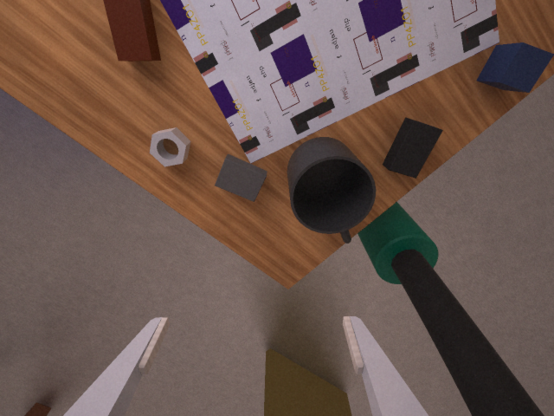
[request] Looking at this photo, is the nut @ (163, 152) or the point at (518, 196) farther from where the picture was taken?
[reply] The point at (518, 196)
[request] From where this photo was taken, how far away is the point at (149, 269)? Use millimetres.
[reply] 1563mm
[request] which is nearer, the point at (278, 31) or the mug @ (329, 187)
[reply] The point at (278, 31)
[request] depth of the block @ (241, 178)
Use millimetres.
[reply] 332mm
[request] between the point at (385, 14) and the point at (441, 259) which is further from camera
[reply] The point at (441, 259)
[request] What's the distance from my viewpoint to the point at (338, 380)? Use millimetres.
[reply] 2053mm
[request] Judging from the image, how far is the block @ (241, 178) from the nut @ (163, 152)? Use millimetres.
[reply] 98mm
[request] Give me the depth of the point at (3, 303). Use millimetres.
[reply] 1676mm
